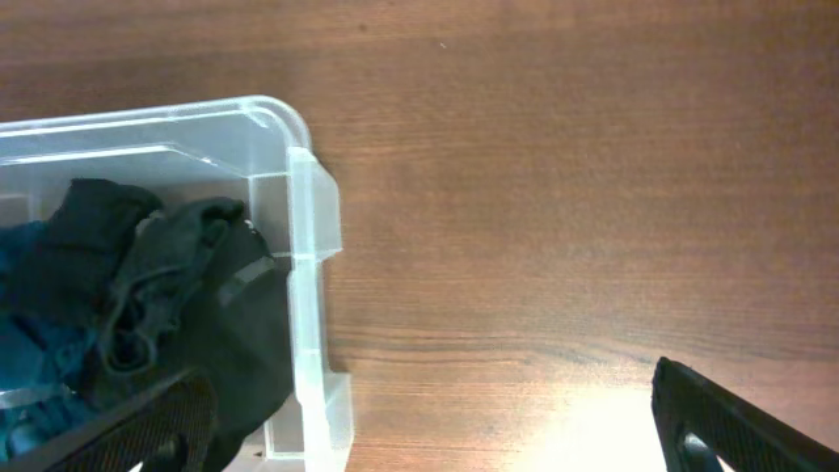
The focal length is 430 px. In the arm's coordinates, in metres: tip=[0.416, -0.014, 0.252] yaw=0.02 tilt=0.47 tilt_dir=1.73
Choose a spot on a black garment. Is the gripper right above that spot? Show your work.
Black garment: pixel (59, 277)
Where the gripper would land: (438, 289)
Gap right in the picture ≈ -0.262 m
Gap up in the picture ≈ 0.010 m
Picture right, in the arm's axes = (cos(yaw), sin(yaw)) = (cos(0.02), sin(0.02)) = (1.000, 0.020)
Picture up, in the arm's axes = (-sin(yaw), cos(yaw)) = (-0.020, 1.000)
Move = gap right × picture right + gap up × picture up = -0.262 × (1.000, 0.020) + 0.010 × (-0.020, 1.000) = (-0.262, 0.005) m
New position = tip + move = (0.416, -0.014) + (-0.262, 0.005) = (0.154, -0.009) m
Length of the move = √((-0.262)² + 0.005²) = 0.262 m
Lined up (within 0.02 m)? 0.262 ≥ 0.02, so no
